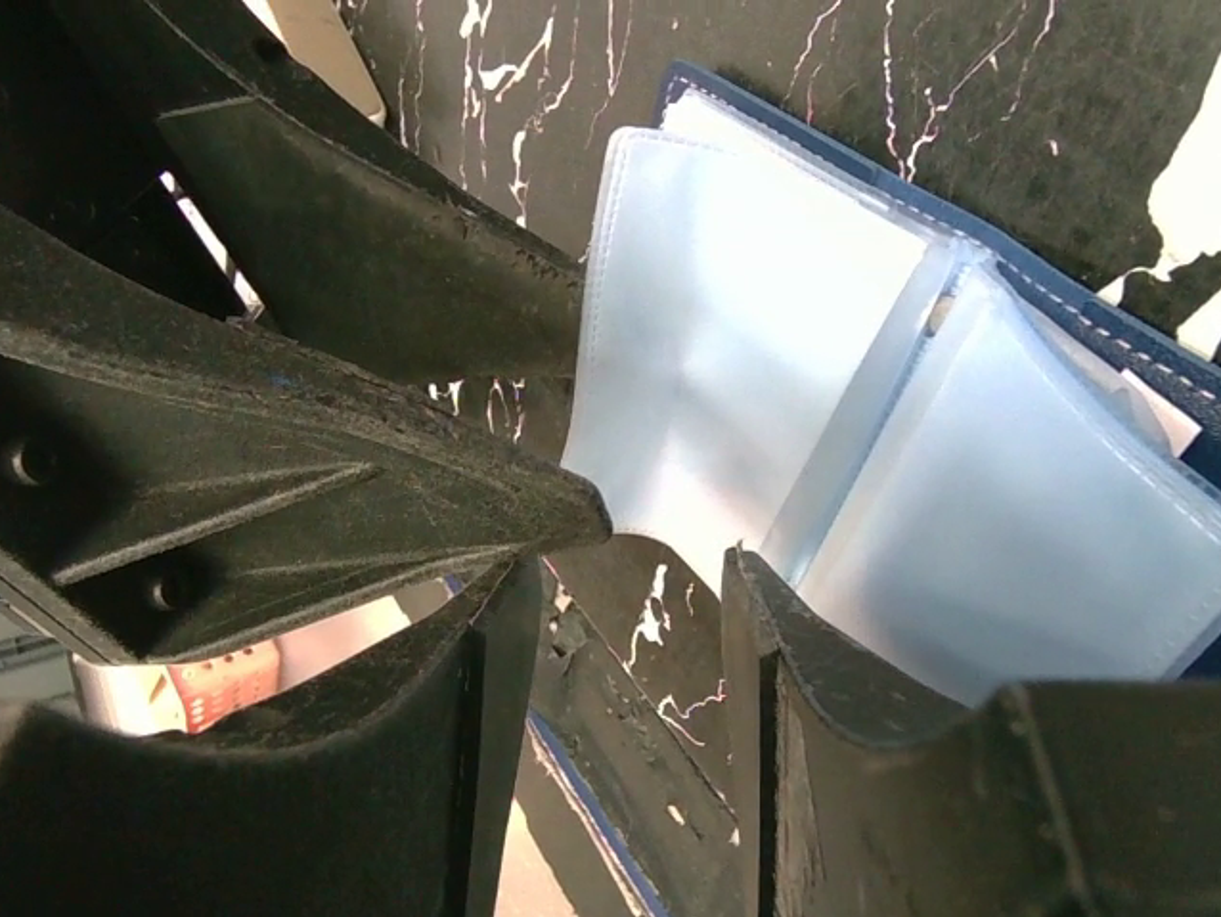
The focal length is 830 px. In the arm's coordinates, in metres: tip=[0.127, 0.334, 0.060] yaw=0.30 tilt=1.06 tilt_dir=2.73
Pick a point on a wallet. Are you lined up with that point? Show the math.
Wallet: pixel (867, 401)
Going straight down, the gripper lands at: (735, 535)
Offset right in the picture ~ 0.030 m
Offset up in the picture ~ 0.032 m
Picture right, in the arm's axes = (cos(yaw), sin(yaw)) = (cos(0.30), sin(0.30)) = (0.955, 0.296)
Picture up, in the arm's axes = (-sin(yaw), cos(yaw)) = (-0.296, 0.955)
Move = offset right * picture right + offset up * picture up = 0.030 * (0.955, 0.296) + 0.032 * (-0.296, 0.955) = (0.019, 0.039) m
Target = tip + move = (0.127, 0.334) + (0.019, 0.039) = (0.146, 0.373) m
Length of the move = sqrt(0.019**2 + 0.039**2) = 0.043 m
Lined up (within 0.02 m)? 0.043 >= 0.02, so no
